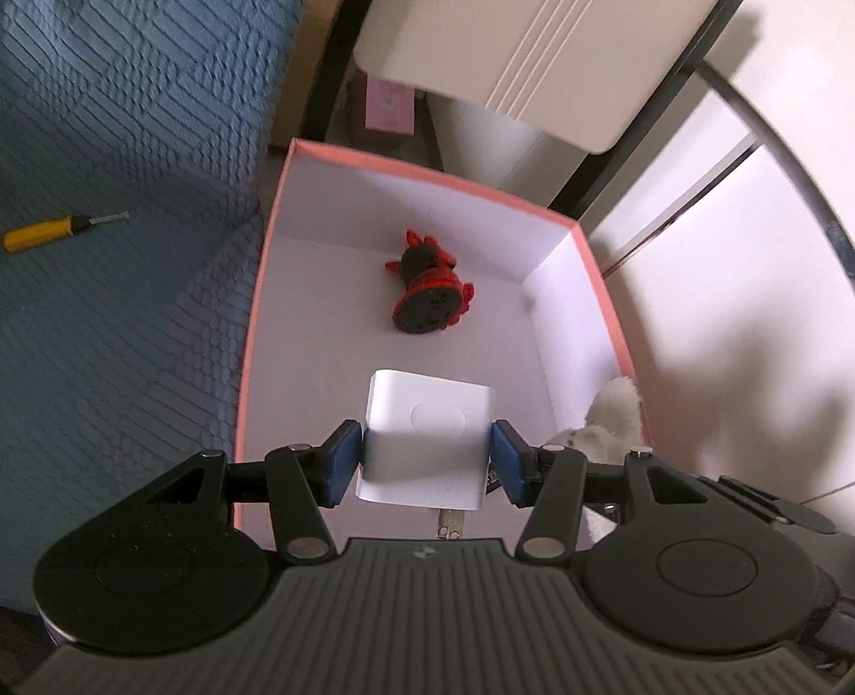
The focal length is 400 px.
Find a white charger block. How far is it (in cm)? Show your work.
Pixel: (428, 449)
Edge pixels: (418, 507), (434, 377)
Apparent size = sqrt((434 - 418)^2 + (507 - 377)^2) = 131 px
Physical size: about 4.8 cm
Depth = focal length * physical size / apparent size = 400 * 4.8 / 131 = 14.7 cm
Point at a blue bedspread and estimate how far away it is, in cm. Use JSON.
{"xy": [118, 134], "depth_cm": 23.1}
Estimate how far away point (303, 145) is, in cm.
28.5
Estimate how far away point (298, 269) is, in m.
0.363
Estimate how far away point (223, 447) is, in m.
0.268
